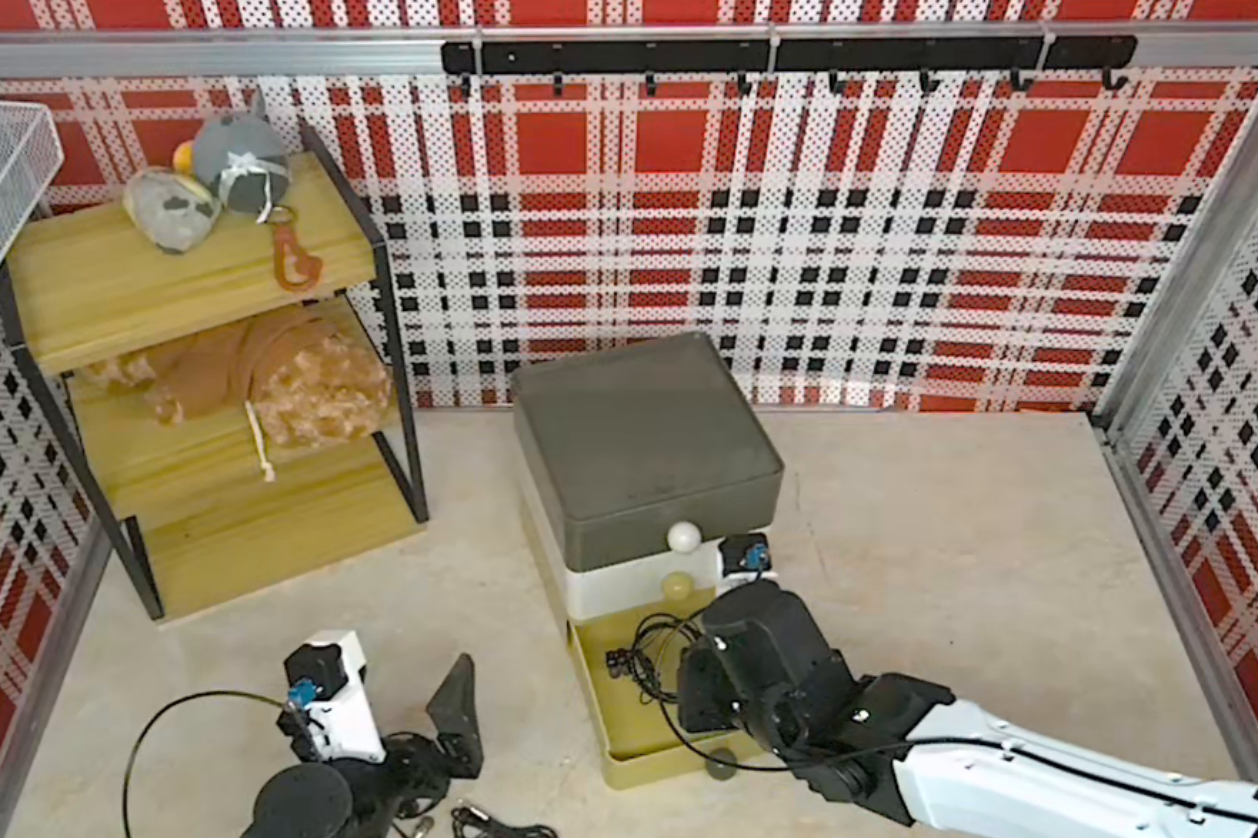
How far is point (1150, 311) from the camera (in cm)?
116.5
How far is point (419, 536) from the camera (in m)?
1.12
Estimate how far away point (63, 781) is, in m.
0.95
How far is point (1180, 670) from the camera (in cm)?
102.5
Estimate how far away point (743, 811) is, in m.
0.93
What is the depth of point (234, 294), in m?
0.85
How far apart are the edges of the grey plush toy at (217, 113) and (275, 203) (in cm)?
9.0
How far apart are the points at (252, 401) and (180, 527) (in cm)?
25.5
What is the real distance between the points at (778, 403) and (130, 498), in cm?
74.2
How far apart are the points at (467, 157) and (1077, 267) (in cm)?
65.9
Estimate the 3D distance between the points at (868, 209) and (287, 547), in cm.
70.4
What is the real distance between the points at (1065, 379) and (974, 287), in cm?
18.4
